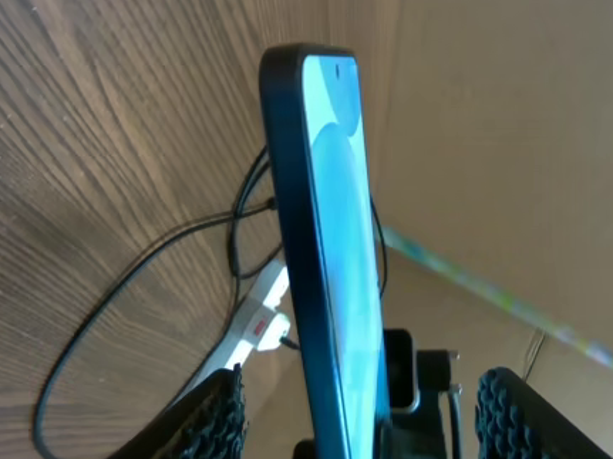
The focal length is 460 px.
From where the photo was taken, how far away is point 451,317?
102.3 centimetres

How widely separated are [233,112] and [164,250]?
0.405ft

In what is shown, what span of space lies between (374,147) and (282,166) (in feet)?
2.271

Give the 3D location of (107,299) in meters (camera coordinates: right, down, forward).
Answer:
(-0.143, 0.051, 0.348)

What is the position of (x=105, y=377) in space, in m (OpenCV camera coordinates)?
(-0.165, 0.123, 0.397)

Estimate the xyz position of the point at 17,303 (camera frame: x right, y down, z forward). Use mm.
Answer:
(-166, 43, 280)

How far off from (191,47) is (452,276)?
902 millimetres

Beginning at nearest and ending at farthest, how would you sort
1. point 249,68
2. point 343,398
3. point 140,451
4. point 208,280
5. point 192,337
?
point 140,451
point 343,398
point 249,68
point 208,280
point 192,337

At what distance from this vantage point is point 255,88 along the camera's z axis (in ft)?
1.248

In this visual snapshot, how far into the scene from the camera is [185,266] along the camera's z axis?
423 millimetres

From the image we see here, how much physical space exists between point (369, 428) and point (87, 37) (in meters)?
0.223

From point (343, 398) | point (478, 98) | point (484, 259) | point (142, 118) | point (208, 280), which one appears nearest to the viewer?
point (343, 398)

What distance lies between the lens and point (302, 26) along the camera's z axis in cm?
39.4

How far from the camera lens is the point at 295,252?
0.091m

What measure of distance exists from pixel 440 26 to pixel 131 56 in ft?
1.380

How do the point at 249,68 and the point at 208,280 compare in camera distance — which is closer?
the point at 249,68

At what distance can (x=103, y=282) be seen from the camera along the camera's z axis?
0.336 metres

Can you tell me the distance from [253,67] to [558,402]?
3.072 ft

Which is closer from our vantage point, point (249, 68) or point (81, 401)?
point (249, 68)

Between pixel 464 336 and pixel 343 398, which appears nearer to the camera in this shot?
pixel 343 398

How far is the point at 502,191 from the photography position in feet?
2.411

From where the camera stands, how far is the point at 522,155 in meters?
0.651

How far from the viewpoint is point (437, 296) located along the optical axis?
3.437 feet
